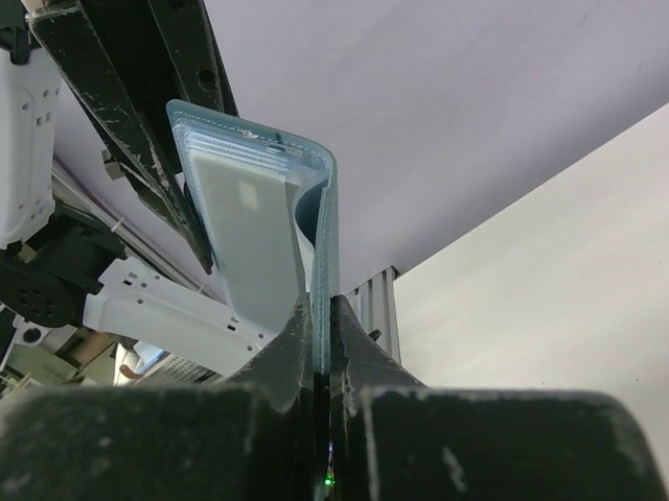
What is the depth value of the spot at (250, 252), in cm?
around 19.3 centimetres
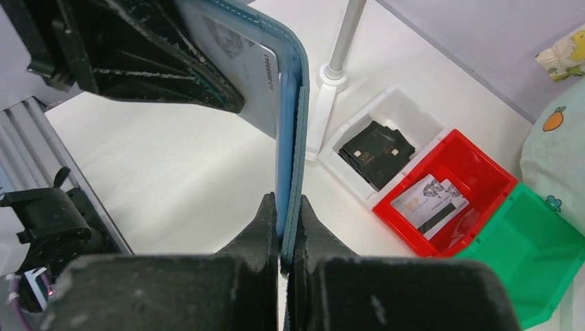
What is the depth value of the spot at (488, 181), in cm?
around 46.8 centimetres
